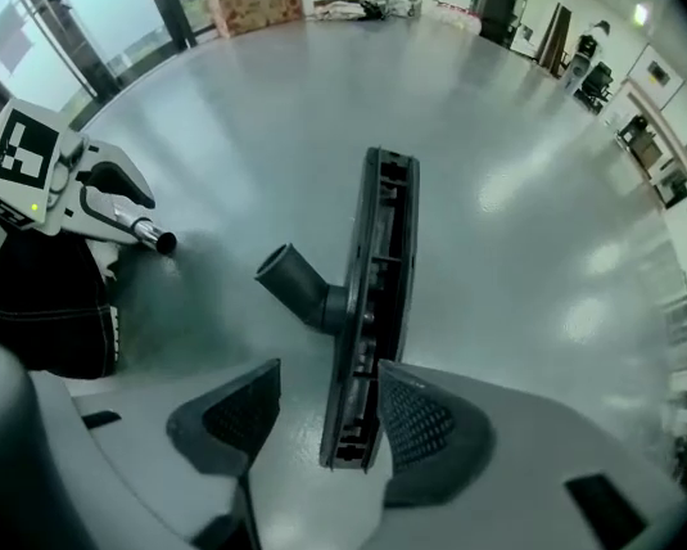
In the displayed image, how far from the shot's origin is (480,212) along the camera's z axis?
235 mm

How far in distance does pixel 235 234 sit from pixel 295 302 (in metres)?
0.133

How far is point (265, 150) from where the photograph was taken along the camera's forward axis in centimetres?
26.3

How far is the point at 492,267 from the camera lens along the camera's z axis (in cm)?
21.4

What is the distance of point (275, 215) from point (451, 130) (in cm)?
34.9

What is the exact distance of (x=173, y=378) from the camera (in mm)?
174

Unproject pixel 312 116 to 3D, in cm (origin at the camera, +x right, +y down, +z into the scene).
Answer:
(-5.1, -28.8, 28.7)

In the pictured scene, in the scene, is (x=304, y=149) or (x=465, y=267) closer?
(x=465, y=267)

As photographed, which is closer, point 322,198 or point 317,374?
point 317,374

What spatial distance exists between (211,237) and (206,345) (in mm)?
139

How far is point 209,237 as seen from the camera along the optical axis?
222mm

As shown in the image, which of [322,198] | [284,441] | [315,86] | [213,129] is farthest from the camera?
[315,86]

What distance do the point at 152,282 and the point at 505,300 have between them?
47.4 cm

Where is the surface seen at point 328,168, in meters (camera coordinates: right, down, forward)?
(-0.020, -0.149, 0.250)

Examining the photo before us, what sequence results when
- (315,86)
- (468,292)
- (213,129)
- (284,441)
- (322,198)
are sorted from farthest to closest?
1. (315,86)
2. (213,129)
3. (322,198)
4. (468,292)
5. (284,441)

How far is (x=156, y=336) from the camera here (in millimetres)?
187

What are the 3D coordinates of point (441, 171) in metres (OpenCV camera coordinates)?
(0.147, -0.151, 0.252)

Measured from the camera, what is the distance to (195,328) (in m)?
0.192

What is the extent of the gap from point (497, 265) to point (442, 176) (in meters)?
0.144

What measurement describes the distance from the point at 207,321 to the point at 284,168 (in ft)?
0.758

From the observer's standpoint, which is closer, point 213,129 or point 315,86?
point 213,129

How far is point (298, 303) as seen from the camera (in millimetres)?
172

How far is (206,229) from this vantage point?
0.225 m
